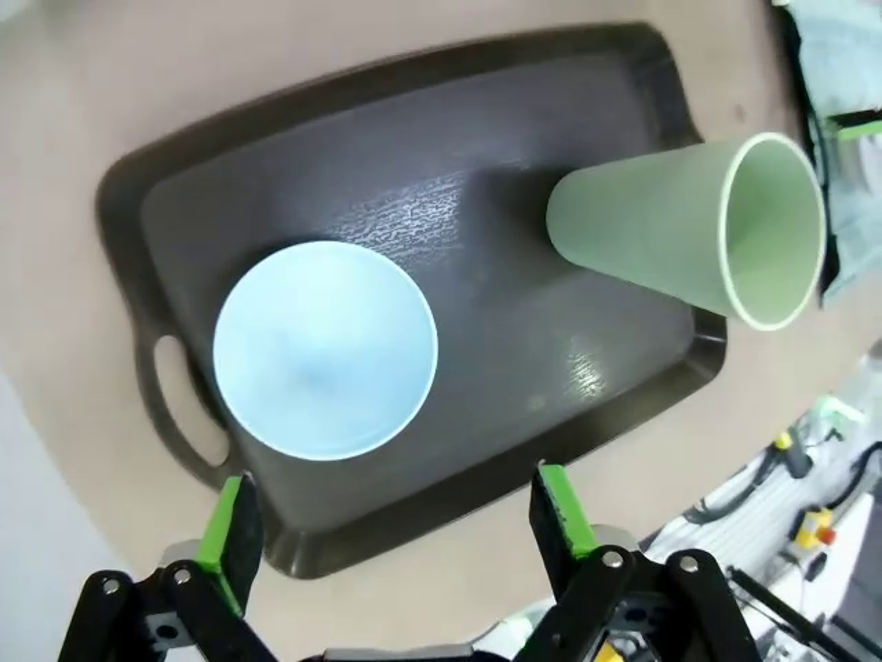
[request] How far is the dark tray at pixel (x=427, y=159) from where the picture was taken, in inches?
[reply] 11.5in
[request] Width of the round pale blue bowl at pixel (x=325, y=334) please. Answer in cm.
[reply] 11.4cm
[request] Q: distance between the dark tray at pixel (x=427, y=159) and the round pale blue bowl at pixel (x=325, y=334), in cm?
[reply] 12.1cm
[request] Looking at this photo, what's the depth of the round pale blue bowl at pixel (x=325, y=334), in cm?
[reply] 28.0cm
